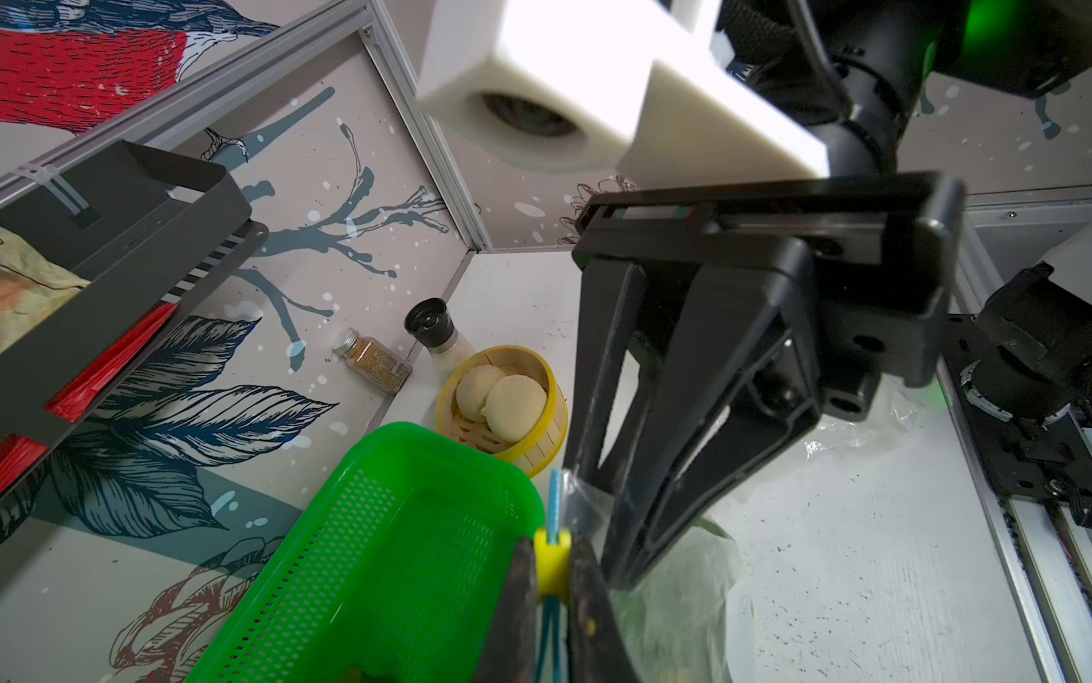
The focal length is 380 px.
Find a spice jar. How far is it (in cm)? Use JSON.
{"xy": [365, 354], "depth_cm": 59.8}
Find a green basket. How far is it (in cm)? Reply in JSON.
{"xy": [373, 593], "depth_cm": 44.1}
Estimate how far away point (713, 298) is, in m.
0.09
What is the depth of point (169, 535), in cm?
42.5
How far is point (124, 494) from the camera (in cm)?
39.2
